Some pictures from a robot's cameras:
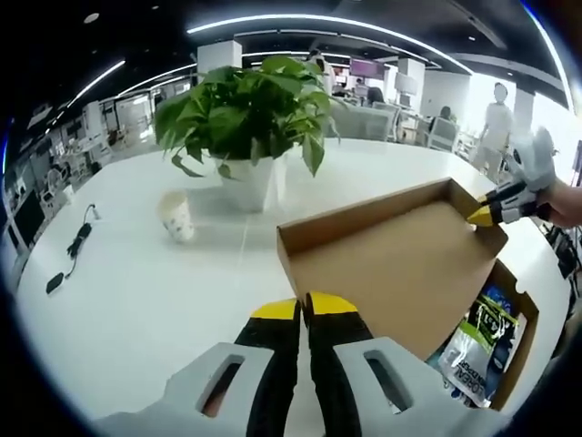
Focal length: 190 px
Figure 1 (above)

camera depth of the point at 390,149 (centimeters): 80.8
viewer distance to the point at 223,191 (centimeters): 46.8
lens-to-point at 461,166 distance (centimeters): 76.3
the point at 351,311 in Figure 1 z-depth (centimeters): 8.6
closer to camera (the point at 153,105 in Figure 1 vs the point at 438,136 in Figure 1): point at 438,136 in Figure 1
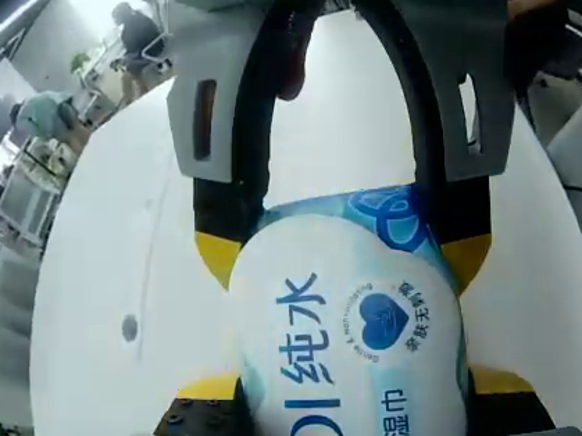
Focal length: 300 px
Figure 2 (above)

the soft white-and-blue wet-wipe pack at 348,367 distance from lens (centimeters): 7.7
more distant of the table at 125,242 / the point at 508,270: table at 125,242
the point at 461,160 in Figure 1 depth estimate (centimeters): 85.2
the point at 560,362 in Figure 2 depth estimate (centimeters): 15.6
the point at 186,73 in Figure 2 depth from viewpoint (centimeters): 8.0
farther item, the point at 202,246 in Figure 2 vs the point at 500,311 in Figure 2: point at 500,311 in Figure 2
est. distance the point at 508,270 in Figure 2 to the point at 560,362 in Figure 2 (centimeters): 11.0
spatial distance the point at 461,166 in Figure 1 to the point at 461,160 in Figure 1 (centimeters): 15.8
